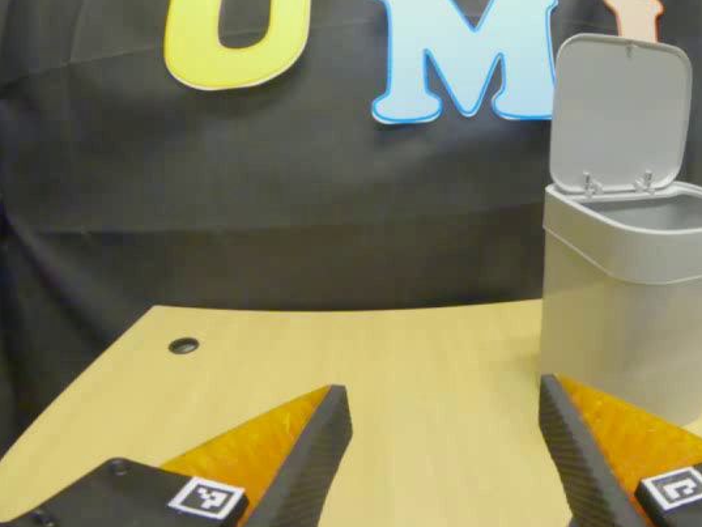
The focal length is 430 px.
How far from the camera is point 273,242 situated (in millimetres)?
784

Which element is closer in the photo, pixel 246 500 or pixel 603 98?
pixel 246 500

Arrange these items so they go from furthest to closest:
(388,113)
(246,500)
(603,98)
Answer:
(388,113), (603,98), (246,500)

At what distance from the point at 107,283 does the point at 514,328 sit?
84.6 centimetres

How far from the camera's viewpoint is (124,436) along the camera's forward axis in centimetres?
46.6

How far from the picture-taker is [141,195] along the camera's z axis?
0.758m

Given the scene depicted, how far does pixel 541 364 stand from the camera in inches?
20.08

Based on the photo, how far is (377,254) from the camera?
0.786 m

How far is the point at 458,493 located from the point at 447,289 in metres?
0.500

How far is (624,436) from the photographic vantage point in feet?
0.298

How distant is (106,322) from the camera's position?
2.851 feet

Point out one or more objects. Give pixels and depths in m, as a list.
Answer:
- grey bin (652, 298): 0.285 m
- wooden desk (412, 404): 0.530 m

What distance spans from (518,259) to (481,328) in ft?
0.616

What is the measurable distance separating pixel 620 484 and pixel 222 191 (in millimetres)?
774

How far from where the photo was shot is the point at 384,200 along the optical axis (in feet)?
2.449

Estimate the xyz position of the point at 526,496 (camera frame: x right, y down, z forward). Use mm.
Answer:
(163, 288, 349)

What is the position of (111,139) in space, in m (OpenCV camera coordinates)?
(-0.498, -0.254, 0.713)

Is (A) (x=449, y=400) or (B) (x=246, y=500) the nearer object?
(B) (x=246, y=500)
